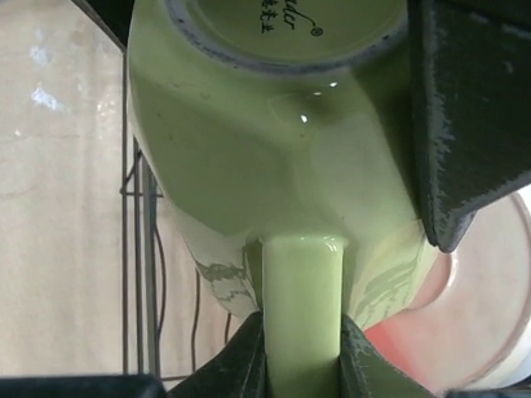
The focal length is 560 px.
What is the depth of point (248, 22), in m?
0.091
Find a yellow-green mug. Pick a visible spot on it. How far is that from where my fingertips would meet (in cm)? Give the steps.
Where the fingertips would meet: at (304, 319), depth ≈ 14.6 cm
Yellow-green mug: at (268, 60), depth ≈ 8.7 cm
Ahead = object depth - fingertip depth = 8.7 - 14.6 = -5.9 cm
Right of the fingertips ≈ -0.5 cm
Down from the fingertips ≈ -5.5 cm
Total distance = sqrt(ahead^2 + right^2 + down^2) = sqrt((-5.9)^2 + (-0.5)^2 + (-5.5)^2) = 8.1 cm
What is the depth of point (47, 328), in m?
0.381
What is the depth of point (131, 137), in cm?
45.3
